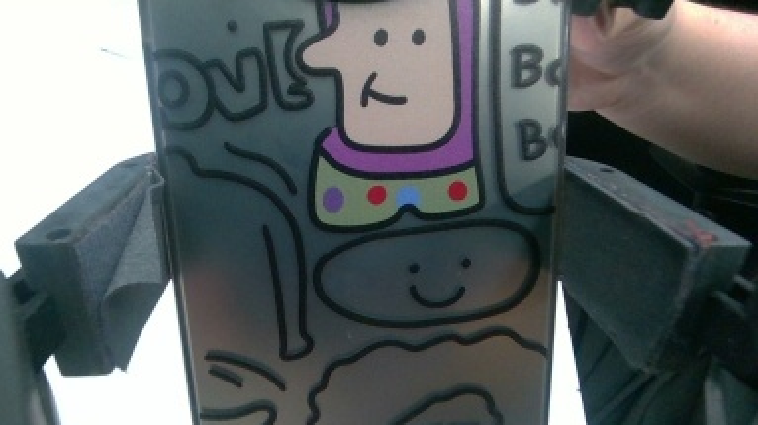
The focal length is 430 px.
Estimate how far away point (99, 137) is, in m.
0.265
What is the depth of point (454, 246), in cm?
7.9
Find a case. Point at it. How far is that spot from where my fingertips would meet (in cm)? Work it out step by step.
Where the fingertips would meet: pixel (359, 185), depth ~ 10.8 cm
Case: pixel (357, 212), depth ~ 7.6 cm
Forward = object depth - fingertip depth = 7.6 - 10.8 = -3.2 cm
Right of the fingertips ~ -0.2 cm
Down from the fingertips ~ 0.6 cm
Straight-line distance = sqrt(forward**2 + right**2 + down**2) = sqrt((-3.2)**2 + (-0.2)**2 + 0.6**2) = 3.3 cm
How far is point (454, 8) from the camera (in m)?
0.071
